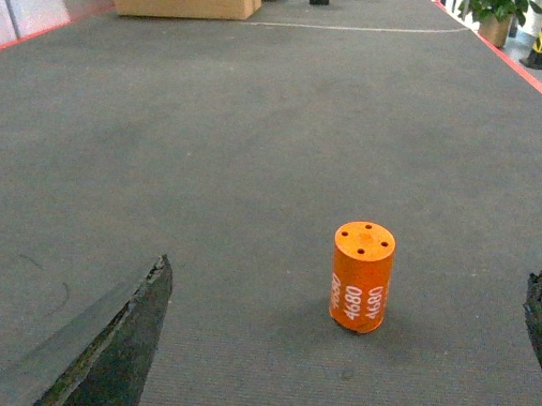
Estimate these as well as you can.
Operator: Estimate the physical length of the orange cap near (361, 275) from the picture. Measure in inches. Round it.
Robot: approx. 4 inches
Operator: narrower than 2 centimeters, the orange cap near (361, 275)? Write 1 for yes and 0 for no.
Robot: 0
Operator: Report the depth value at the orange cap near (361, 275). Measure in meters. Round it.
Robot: approx. 0.31 meters
